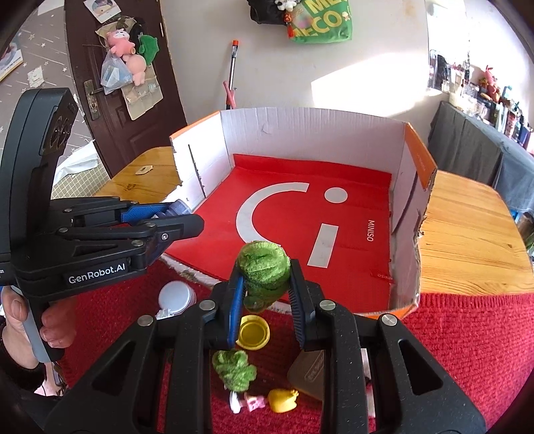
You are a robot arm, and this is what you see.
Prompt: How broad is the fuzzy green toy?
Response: 2.3 centimeters.

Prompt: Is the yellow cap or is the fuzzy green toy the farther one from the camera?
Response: The yellow cap.

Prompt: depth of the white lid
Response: 18.0 centimeters.

